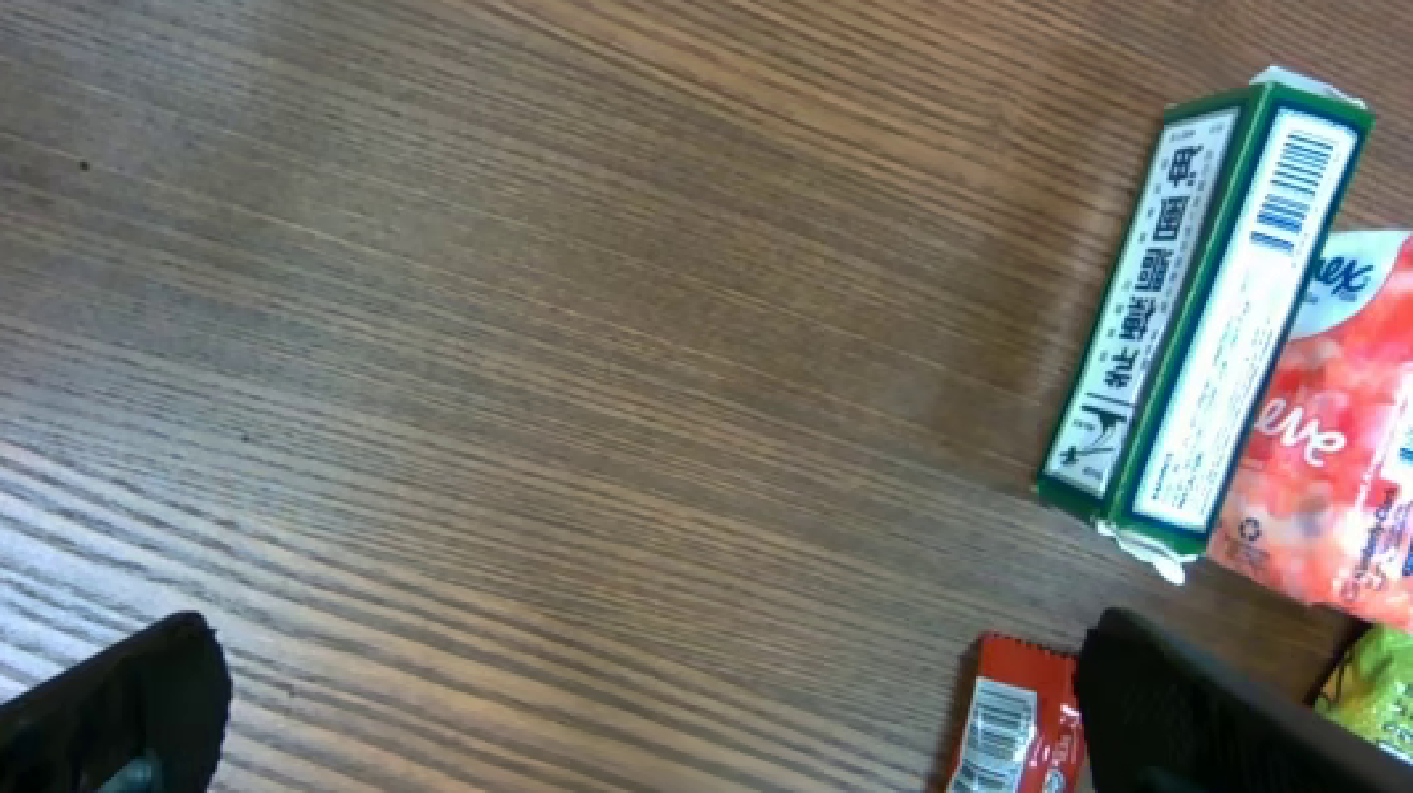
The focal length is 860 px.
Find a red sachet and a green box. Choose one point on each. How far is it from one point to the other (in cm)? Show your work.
Red sachet: at (1011, 781), depth ≈ 20.3 cm
Green box: at (1257, 144), depth ≈ 16.6 cm
Gap in the image plane ≈ 14.6 cm
Depth gap = 20.3 - 16.6 = 3.7 cm
Distance = √(gap in the image plane² + depth gap²) = √(14.6² + 3.7²) = 15.1 cm
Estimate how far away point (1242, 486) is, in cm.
17.5
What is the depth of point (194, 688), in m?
0.090
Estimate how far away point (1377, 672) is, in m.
0.198
